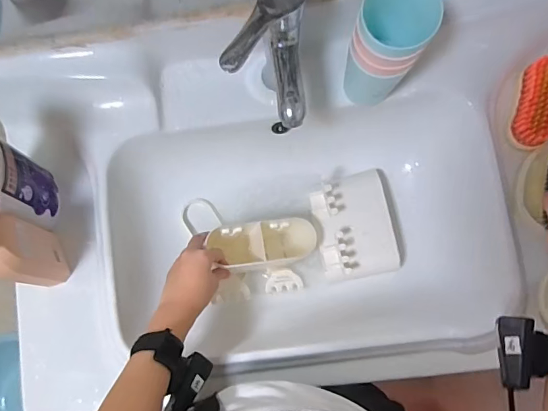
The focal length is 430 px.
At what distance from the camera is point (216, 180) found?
2.161 feet

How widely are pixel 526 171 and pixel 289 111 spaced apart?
0.341m

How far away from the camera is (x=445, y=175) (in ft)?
2.112

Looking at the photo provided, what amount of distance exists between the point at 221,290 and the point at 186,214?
13.9 centimetres

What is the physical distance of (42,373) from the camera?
523 millimetres

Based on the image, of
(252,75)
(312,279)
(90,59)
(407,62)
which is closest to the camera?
(407,62)

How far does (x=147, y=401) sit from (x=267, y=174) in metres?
0.400

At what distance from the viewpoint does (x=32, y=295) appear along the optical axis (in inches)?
21.34

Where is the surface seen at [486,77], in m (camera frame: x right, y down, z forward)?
(0.284, -0.167, 0.632)

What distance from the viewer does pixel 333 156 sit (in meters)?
0.698

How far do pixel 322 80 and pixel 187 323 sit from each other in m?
0.376

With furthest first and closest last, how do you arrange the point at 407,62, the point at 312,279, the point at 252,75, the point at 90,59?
the point at 312,279 → the point at 252,75 → the point at 90,59 → the point at 407,62

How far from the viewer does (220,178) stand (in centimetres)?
66.1

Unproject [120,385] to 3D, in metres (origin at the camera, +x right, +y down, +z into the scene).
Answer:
(-0.148, 0.172, 0.381)

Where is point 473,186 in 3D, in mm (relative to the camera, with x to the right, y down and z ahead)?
(268, -21, 613)

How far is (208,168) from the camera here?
647 mm

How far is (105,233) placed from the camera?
1.812 ft

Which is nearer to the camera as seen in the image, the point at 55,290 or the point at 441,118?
the point at 55,290

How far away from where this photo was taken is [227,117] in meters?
0.631

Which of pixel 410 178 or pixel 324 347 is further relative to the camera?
pixel 410 178

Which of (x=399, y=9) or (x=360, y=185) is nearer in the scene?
(x=399, y=9)

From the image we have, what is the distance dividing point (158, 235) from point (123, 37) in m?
0.260

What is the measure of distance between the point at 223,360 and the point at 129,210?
0.238 m
